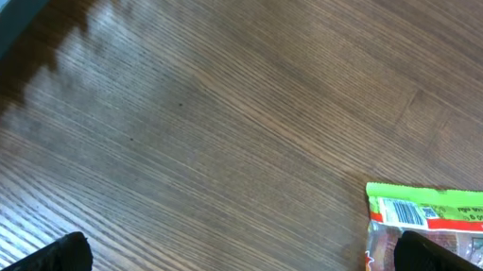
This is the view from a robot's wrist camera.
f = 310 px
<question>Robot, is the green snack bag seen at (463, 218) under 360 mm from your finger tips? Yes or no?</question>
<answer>yes</answer>
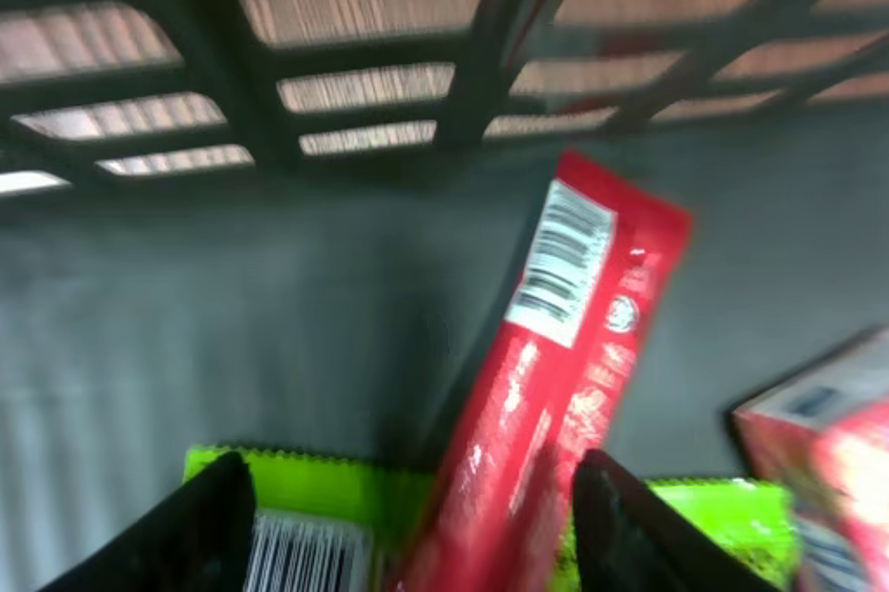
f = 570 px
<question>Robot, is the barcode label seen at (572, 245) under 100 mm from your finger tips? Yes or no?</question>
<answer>yes</answer>
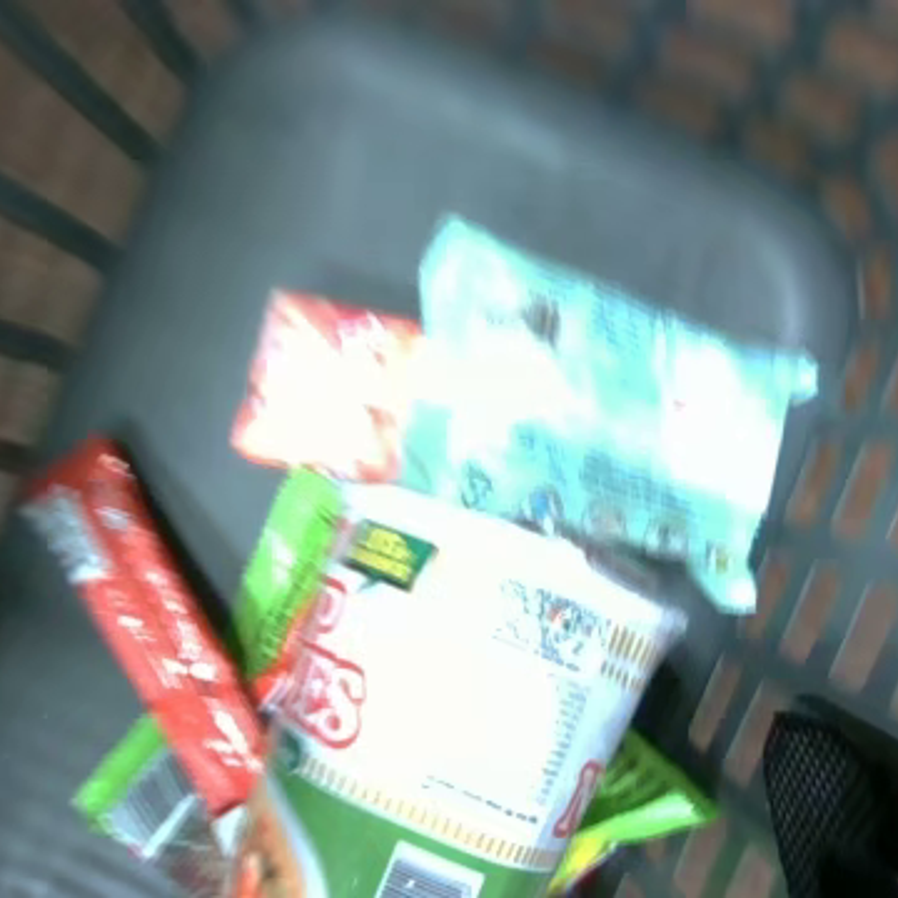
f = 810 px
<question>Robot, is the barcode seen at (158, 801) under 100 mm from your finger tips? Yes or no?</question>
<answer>no</answer>
